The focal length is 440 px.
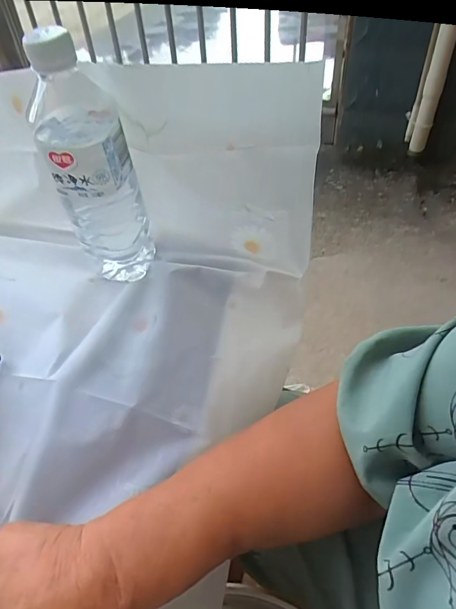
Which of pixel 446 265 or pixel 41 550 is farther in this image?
pixel 446 265

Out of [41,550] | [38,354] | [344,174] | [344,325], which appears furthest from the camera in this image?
[344,174]

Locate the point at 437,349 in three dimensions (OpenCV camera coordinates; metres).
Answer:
(0.124, 0.026, 0.262)

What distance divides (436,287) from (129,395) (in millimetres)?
972

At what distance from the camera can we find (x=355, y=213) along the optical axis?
52.68 inches

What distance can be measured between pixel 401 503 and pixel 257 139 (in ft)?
0.86

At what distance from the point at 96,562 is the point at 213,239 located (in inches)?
11.07

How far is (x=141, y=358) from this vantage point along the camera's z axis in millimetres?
360

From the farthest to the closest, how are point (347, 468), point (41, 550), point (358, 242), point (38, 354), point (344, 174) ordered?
point (344, 174) > point (358, 242) > point (38, 354) > point (347, 468) > point (41, 550)

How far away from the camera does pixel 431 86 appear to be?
113.6cm

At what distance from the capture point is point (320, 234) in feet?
4.30

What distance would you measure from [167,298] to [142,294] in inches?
1.23

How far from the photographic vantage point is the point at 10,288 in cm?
40.8

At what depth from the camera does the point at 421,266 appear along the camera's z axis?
114.6cm

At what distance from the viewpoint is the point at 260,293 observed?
0.40m

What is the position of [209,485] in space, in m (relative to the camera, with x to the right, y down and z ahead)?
(-0.011, 0.109, 0.267)

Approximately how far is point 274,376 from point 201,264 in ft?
0.44

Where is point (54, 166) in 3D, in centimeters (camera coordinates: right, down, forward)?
(-13.3, -10.6, 33.8)

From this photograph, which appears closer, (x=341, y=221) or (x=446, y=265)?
(x=446, y=265)

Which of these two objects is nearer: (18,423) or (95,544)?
(95,544)

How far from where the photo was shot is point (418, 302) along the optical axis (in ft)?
3.53

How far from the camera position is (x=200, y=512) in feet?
0.83

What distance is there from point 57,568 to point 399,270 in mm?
1098
